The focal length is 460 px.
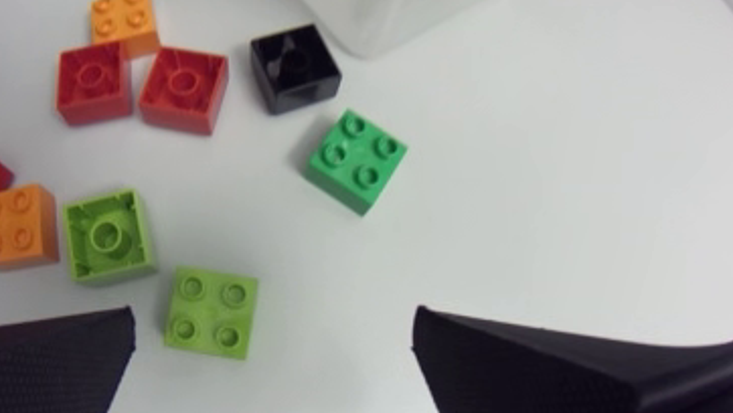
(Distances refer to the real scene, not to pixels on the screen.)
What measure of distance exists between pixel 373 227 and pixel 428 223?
26mm

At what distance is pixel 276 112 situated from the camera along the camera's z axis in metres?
0.20

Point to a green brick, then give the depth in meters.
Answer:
[357,156], 0.190 meters

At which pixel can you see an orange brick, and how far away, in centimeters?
(19, 225), 14.9 centimeters

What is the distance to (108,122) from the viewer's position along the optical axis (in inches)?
7.39

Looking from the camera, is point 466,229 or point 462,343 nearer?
point 462,343

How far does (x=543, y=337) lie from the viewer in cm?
7.1

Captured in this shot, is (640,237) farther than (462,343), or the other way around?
(640,237)

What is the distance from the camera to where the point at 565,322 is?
21.2 cm

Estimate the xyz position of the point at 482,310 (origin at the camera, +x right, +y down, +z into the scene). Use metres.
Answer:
(0.054, 0.047, 0.204)

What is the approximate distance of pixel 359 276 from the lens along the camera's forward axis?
19.5 cm

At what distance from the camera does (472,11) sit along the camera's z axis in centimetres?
25.7

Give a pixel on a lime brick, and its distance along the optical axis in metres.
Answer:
(211, 310), 0.159 metres

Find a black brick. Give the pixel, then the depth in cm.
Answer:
(294,63), 19.8 cm

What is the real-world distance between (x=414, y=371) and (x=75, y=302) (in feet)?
0.48

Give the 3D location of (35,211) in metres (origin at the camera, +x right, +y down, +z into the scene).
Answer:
(-0.133, 0.002, 0.152)

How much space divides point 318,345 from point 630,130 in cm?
23.2

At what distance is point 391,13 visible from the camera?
19.1 cm

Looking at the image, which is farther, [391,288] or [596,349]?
[391,288]

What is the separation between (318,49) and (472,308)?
0.14 meters

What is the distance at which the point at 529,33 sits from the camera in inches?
10.35
